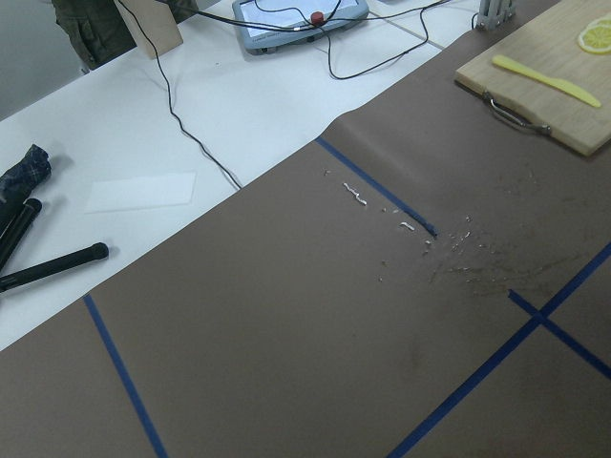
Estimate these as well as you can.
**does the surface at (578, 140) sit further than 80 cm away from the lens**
Nope.

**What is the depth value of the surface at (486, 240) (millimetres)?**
About 548 mm.

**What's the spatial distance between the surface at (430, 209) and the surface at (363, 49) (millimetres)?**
About 527 mm.

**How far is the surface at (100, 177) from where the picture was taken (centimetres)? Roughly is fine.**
About 87 cm.

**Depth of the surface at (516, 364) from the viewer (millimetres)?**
About 460 mm.

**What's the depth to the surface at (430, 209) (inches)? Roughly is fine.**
About 23 in.

